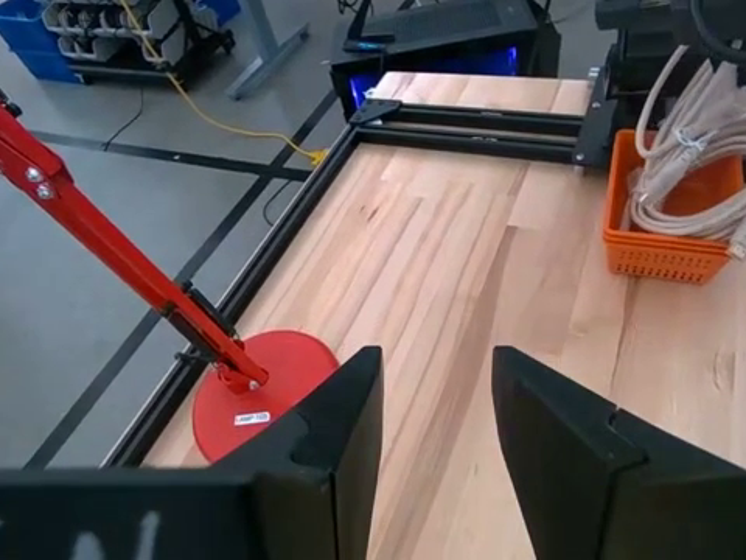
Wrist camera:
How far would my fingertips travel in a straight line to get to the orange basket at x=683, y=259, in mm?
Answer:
426 mm
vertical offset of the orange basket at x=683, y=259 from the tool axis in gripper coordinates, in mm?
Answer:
down by 77 mm
